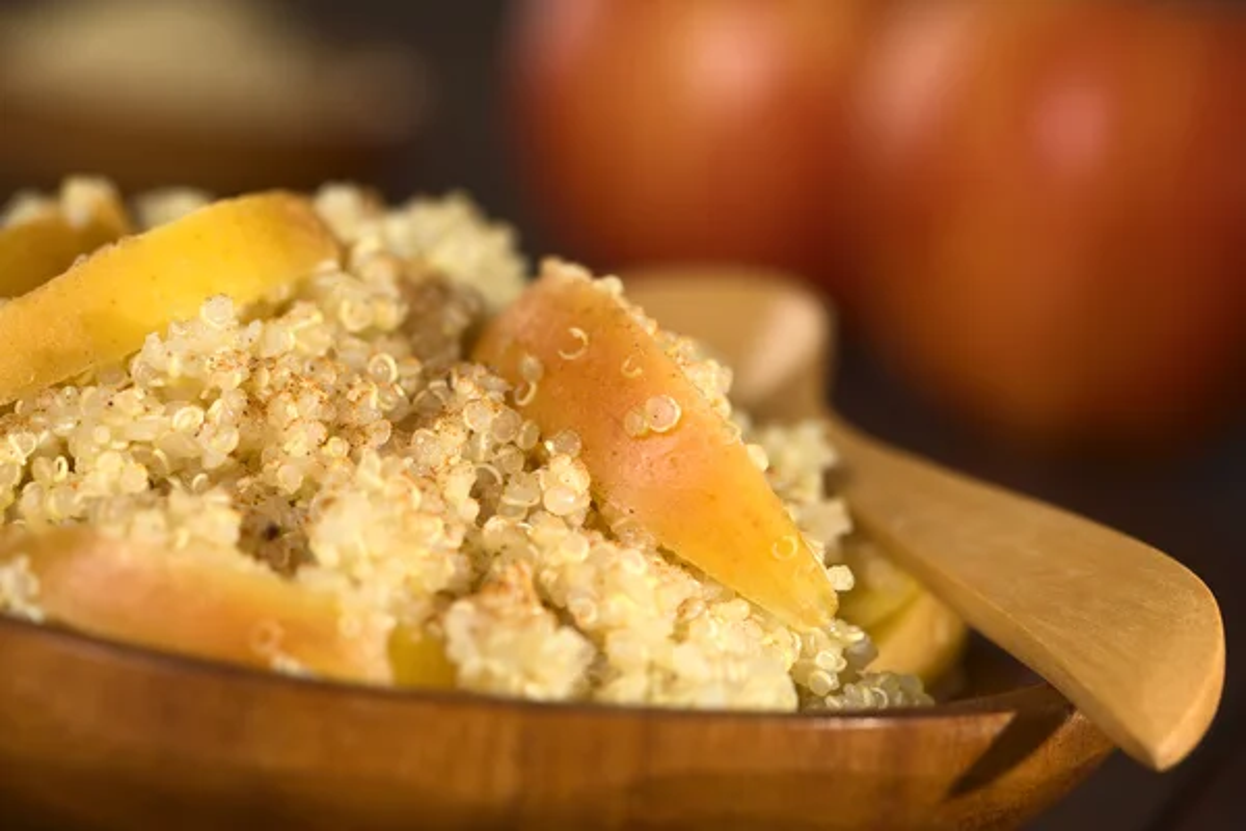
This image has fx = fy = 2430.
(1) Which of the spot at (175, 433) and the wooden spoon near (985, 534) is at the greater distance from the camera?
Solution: the wooden spoon near (985, 534)
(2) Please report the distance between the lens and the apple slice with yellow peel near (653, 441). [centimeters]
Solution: approximately 30.2cm
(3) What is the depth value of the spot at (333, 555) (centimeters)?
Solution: approximately 27.7cm
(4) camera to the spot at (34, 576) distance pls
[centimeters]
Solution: approximately 27.2cm
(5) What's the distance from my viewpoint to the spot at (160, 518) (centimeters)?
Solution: approximately 27.5cm
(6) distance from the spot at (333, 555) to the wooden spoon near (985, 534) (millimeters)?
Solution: approximately 106mm
